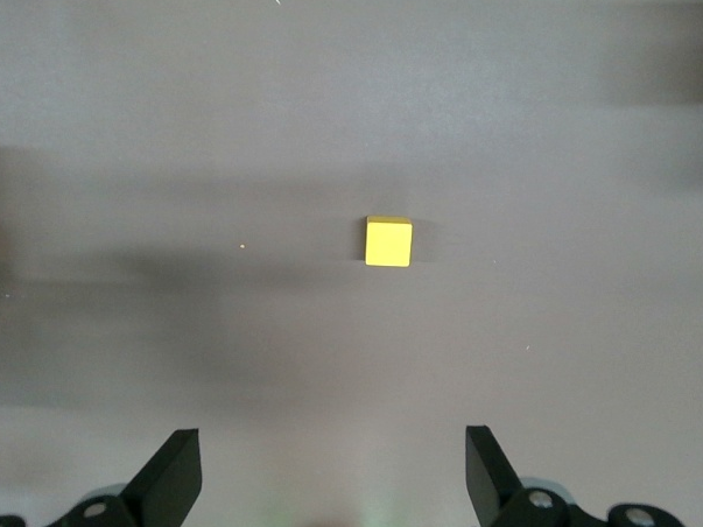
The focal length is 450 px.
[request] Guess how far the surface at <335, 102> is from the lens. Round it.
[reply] Approx. 51 cm
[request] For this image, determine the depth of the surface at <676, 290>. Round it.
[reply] Approx. 55 cm
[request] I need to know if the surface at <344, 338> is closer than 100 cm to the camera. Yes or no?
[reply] Yes
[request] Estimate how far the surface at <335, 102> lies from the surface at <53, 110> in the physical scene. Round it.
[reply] Approx. 32 cm
